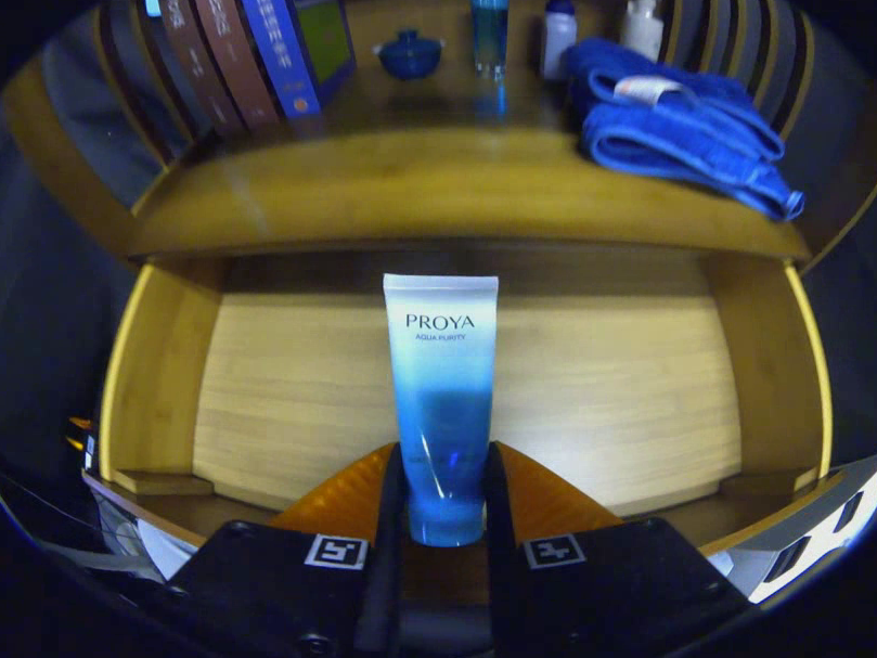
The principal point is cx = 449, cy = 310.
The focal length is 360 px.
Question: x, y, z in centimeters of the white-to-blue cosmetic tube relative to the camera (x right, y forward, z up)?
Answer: (-0.2, 12.8, -3.1)

